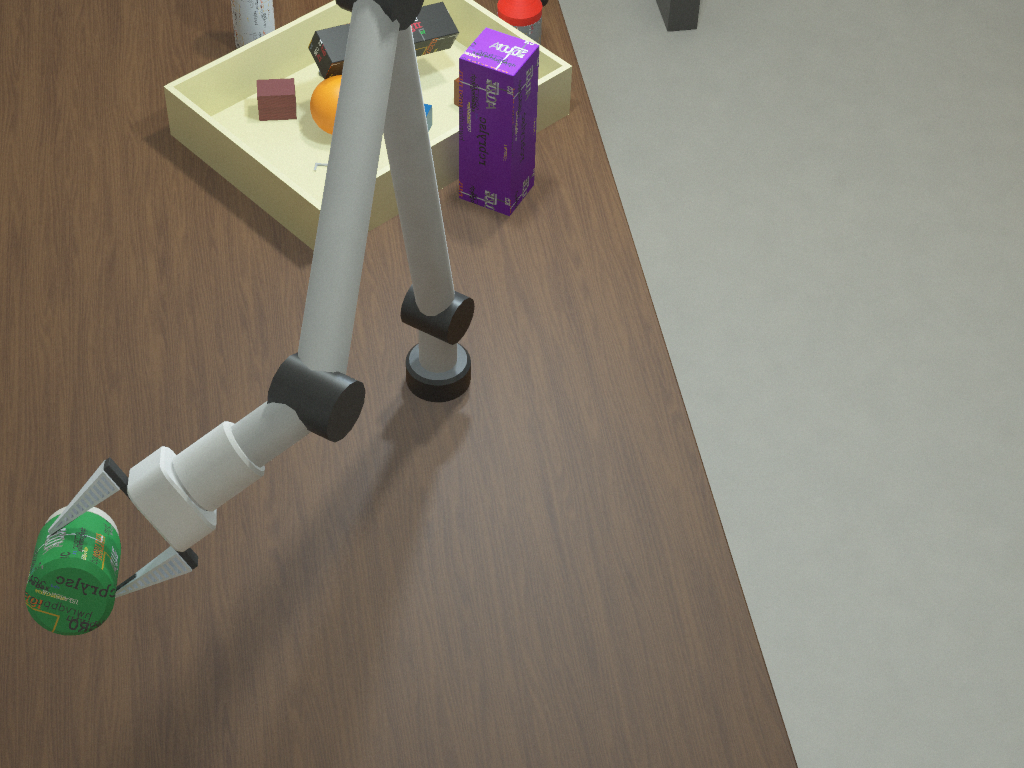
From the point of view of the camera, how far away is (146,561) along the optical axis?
183.9 centimetres

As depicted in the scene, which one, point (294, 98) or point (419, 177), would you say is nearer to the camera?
point (419, 177)

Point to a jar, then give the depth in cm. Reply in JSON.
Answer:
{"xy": [74, 574], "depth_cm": 144.5}

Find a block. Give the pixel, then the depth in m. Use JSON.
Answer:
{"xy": [276, 99], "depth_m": 2.282}

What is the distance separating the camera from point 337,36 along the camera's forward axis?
88.32 inches

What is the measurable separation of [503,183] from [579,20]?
1.751 m

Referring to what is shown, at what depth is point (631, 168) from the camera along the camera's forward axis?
3.513 meters

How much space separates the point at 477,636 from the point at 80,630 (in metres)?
0.450

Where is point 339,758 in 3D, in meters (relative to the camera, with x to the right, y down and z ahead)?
(-0.158, 0.344, 1.691)

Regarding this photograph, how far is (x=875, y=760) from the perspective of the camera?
8.668 feet

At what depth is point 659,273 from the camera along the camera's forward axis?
3.318 metres

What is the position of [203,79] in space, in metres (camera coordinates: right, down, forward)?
(-0.379, -0.374, 2.262)

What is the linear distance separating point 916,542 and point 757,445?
0.307 metres

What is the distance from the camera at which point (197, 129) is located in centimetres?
222.3

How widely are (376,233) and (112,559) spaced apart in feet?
2.536

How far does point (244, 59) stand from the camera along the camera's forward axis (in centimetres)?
229.3

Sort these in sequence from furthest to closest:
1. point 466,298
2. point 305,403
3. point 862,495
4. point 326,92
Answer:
point 862,495, point 326,92, point 466,298, point 305,403

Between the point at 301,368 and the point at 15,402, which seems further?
the point at 15,402

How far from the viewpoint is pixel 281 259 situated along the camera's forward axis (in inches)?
84.23
